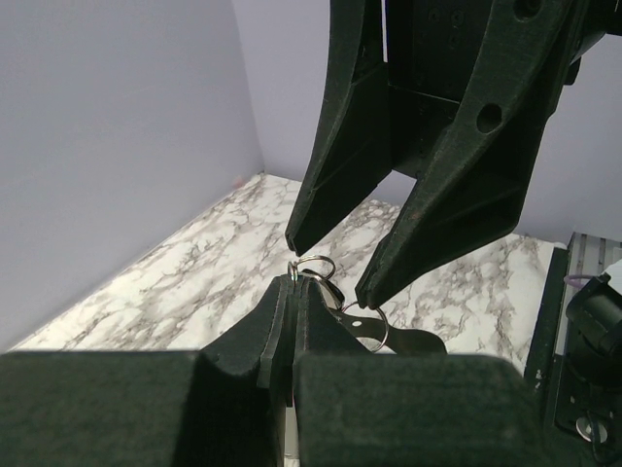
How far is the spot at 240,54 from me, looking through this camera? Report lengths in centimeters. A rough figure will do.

87 cm

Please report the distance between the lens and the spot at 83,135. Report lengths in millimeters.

636 mm

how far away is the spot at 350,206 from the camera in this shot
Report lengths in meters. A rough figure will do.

0.19 m

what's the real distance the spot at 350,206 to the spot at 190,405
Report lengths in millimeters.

162 mm

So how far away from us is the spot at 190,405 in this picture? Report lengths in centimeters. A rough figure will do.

4 cm

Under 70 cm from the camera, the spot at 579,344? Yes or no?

yes

